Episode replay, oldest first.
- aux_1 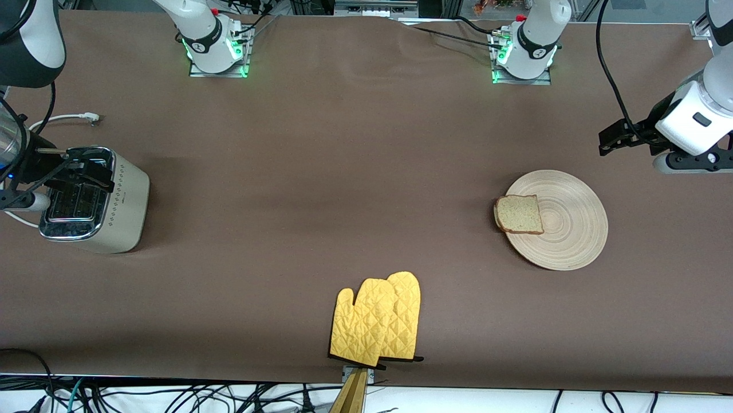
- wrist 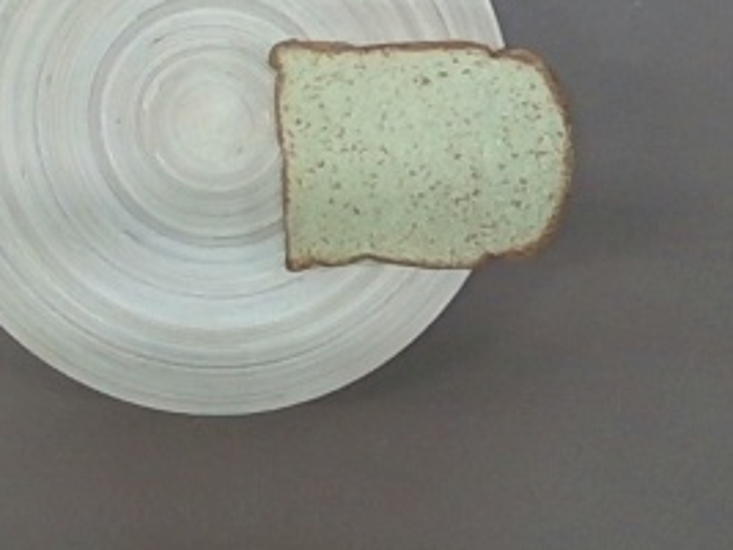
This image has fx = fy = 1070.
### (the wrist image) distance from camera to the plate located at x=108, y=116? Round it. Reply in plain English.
Close to 55cm.

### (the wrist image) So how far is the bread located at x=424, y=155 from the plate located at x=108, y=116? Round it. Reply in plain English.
roughly 16cm

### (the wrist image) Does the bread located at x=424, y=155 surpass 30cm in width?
no

